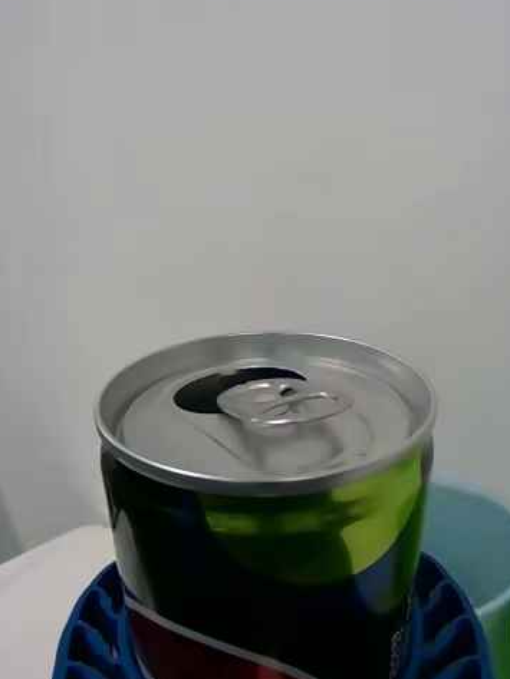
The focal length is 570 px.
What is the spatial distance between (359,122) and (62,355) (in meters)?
0.62

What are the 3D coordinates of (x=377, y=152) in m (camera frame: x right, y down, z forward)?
(0.084, -0.128, 0.391)

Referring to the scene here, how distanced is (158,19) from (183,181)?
0.14m

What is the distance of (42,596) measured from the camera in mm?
730

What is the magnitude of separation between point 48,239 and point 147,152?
29.1 centimetres

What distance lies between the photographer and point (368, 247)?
413 mm

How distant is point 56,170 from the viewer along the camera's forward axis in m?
0.74

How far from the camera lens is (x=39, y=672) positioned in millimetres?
583

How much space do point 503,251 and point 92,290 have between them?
540 mm

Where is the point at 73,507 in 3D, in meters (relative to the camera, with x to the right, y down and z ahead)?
(-0.326, 0.303, 1.006)

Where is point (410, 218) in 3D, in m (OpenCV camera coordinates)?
(0.105, -0.081, 0.383)

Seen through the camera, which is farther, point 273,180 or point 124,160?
point 124,160

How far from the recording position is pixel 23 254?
0.89 metres

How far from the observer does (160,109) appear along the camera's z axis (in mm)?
549

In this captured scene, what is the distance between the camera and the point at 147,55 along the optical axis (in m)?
0.55

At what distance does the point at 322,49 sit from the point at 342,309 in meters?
0.19

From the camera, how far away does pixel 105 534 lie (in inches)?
34.56

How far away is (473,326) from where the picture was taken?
1.202 ft

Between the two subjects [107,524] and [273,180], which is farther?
[107,524]

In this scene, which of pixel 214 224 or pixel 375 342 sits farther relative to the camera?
pixel 214 224

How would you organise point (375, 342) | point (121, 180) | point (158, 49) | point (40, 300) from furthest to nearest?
1. point (40, 300)
2. point (121, 180)
3. point (158, 49)
4. point (375, 342)

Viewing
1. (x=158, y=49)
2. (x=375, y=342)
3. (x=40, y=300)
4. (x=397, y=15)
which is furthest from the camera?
(x=40, y=300)
